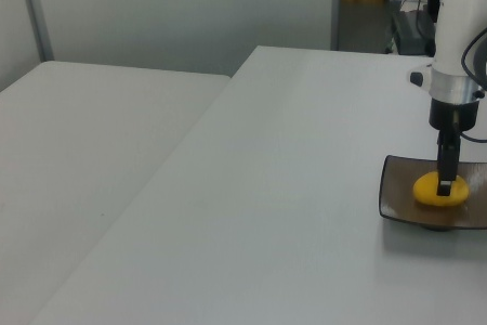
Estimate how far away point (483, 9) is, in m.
0.964
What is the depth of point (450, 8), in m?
0.982
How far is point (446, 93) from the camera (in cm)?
104.9
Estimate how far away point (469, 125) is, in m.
1.082
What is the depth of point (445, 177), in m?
1.098
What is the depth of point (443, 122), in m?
1.085
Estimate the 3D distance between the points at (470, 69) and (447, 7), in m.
0.103
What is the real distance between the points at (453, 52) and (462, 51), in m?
0.013
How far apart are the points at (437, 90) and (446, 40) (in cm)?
8.4
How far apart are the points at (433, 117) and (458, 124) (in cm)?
4.2
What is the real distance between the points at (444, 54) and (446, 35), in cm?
3.3
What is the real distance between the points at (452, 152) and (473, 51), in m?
0.162
